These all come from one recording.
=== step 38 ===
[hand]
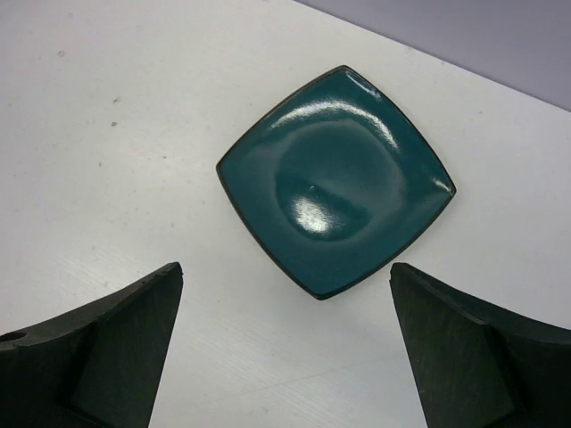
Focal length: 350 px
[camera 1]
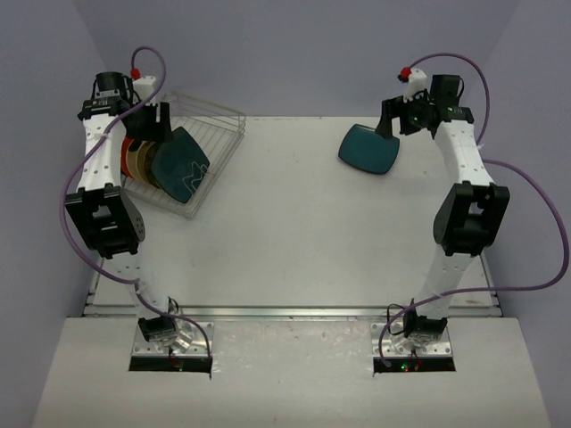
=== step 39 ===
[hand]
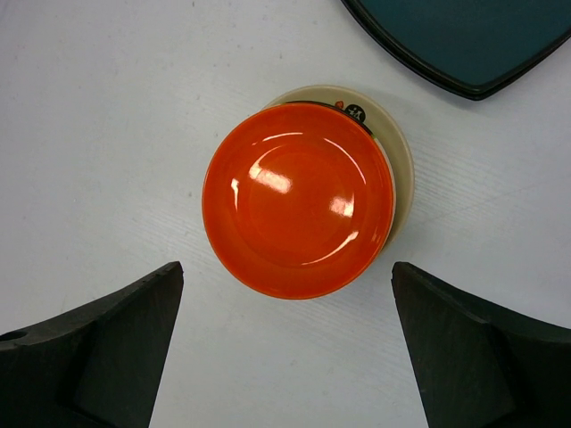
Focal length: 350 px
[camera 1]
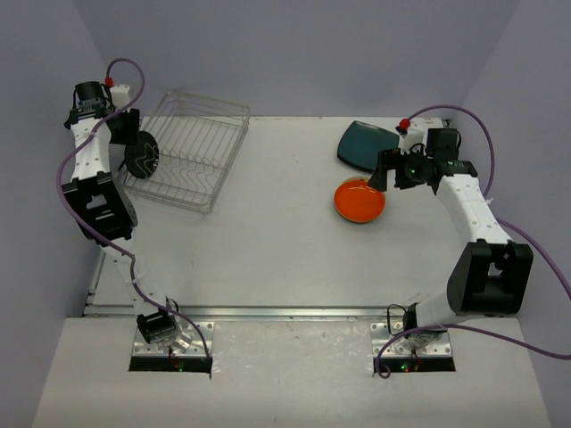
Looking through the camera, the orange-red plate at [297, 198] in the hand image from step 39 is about 0.265 m away.
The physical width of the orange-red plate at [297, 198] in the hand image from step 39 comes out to 0.147 m.
